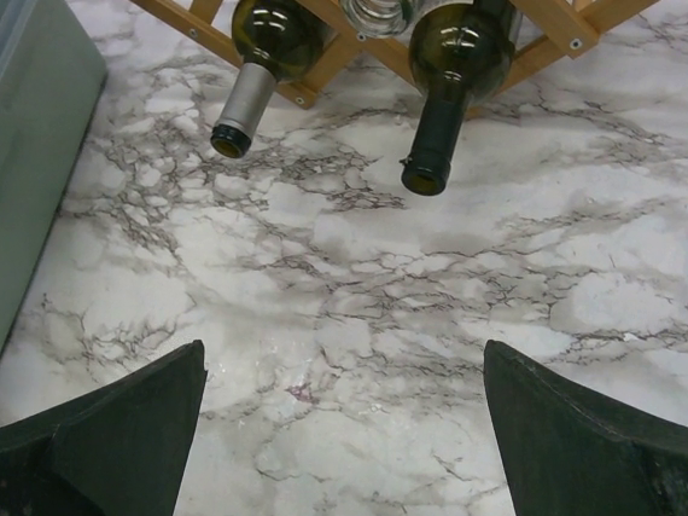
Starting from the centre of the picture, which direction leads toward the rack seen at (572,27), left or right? right
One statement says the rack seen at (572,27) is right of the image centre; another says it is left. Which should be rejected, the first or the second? the second
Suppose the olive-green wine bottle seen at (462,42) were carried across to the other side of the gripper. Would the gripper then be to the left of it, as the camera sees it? no
